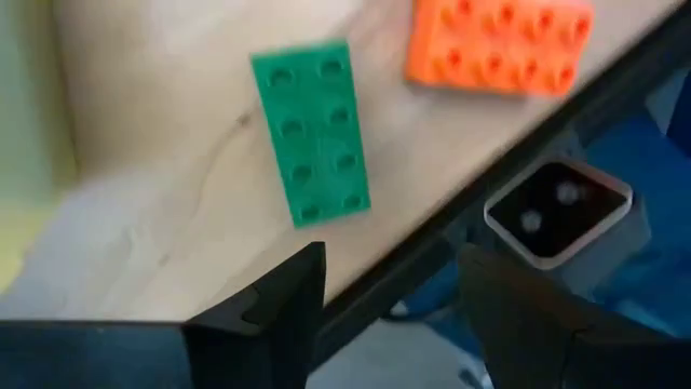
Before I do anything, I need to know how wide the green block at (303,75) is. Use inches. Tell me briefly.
Best guess: 1.2 inches.

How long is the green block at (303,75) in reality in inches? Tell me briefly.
close to 2.5 inches

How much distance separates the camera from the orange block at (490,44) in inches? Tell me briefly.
The depth is 4.8 inches.

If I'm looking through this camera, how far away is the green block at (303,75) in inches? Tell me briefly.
4.5 inches.

